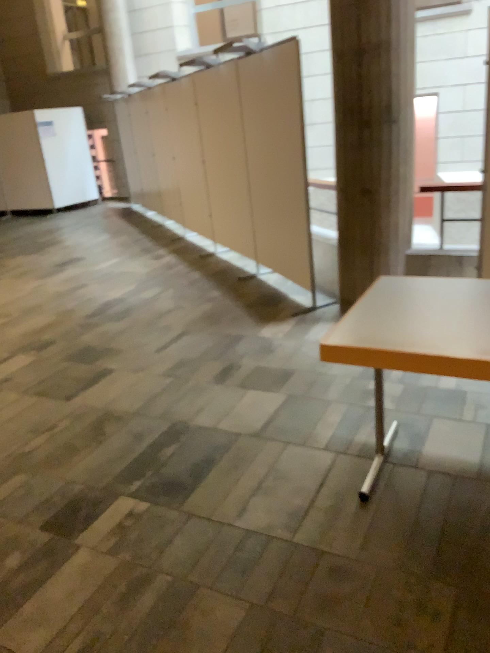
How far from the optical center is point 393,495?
7.39 feet

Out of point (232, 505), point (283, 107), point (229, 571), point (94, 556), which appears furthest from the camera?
point (283, 107)

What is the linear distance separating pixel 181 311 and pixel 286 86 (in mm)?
1942

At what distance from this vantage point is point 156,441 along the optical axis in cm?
280

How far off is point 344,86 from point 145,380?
230 centimetres

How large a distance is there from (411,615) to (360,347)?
0.86 m

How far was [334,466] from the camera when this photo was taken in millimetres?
2475

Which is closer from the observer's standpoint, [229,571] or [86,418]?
[229,571]

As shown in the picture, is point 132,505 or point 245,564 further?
point 132,505

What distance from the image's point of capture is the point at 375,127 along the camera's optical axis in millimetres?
3584

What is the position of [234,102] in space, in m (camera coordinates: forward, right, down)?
(4.96, -0.10, -2.01)

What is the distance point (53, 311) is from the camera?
494 cm

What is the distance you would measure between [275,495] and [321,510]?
0.21 meters

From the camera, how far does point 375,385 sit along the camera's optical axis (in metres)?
2.44

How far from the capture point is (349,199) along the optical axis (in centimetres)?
386

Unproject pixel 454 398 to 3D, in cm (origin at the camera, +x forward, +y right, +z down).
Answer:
(295, 112, 39)

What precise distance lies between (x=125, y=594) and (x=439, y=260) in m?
3.08

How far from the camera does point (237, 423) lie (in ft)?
9.51

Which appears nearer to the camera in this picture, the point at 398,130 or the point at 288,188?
the point at 398,130

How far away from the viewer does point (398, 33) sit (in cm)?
338

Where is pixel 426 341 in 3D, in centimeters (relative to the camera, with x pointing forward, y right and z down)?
(185, 61, 6)

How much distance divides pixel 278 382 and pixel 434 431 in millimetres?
977

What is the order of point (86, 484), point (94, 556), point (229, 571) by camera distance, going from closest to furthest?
point (229, 571) < point (94, 556) < point (86, 484)
